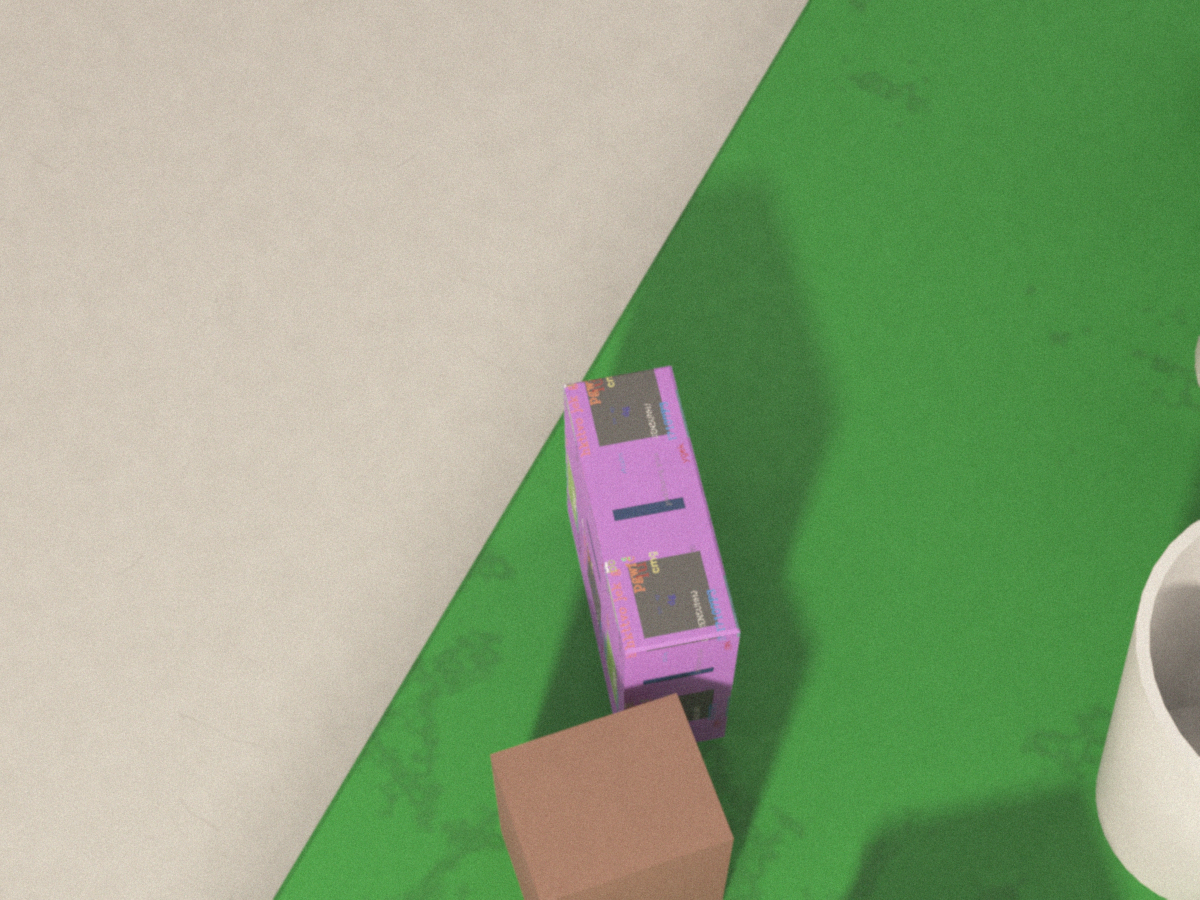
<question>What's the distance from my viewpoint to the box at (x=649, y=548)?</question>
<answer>about 19.9 in</answer>
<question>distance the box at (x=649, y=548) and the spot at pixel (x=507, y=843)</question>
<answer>about 3.7 in</answer>
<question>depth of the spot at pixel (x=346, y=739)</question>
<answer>about 52.3 in</answer>
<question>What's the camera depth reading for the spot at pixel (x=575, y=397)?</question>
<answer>about 20.7 in</answer>
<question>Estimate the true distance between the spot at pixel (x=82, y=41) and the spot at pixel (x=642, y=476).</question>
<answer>about 47.7 in</answer>
